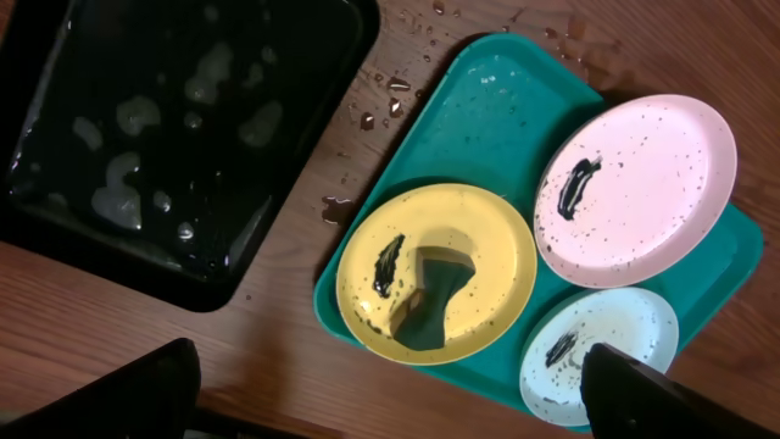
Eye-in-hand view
[request] Which way is the tray at (488, 111) from the gripper, left or right?
[reply] right
[request] After a 62cm push forward along its pointing axis, is the end effector still shy of the tray at (488, 111)? Write 1 for yes and 0 for no.
[reply] 0
[request] Is the tray at (488, 111) higher or lower than the gripper's aim point in the wrist camera, and by what distance (cm)? Count down as positive.
[reply] -0.9
